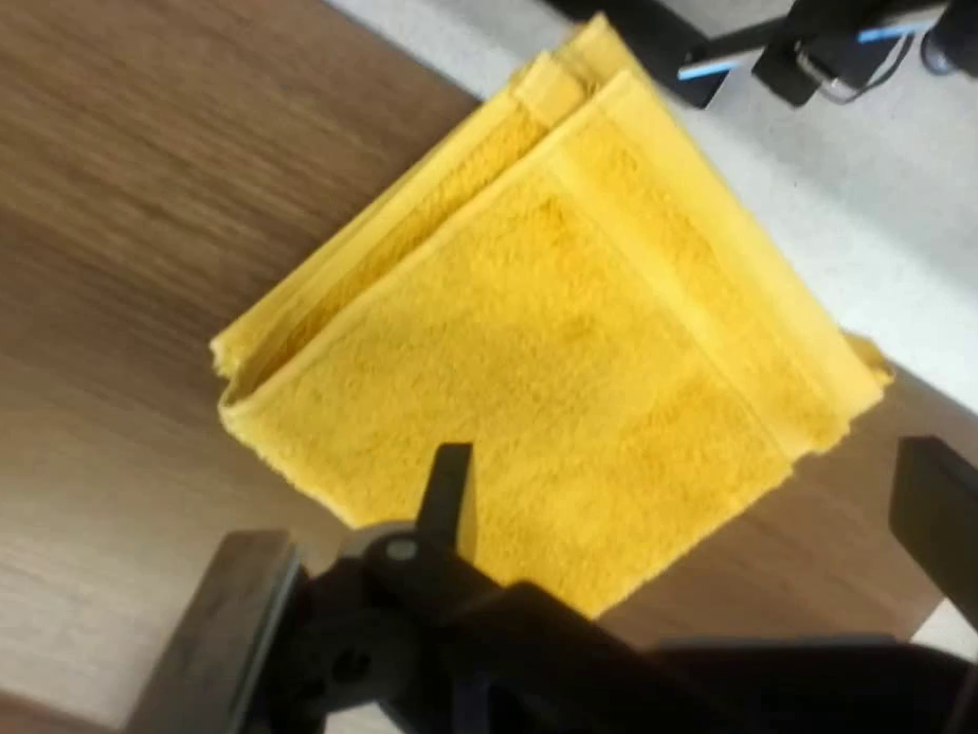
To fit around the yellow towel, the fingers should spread 16.8 centimetres.
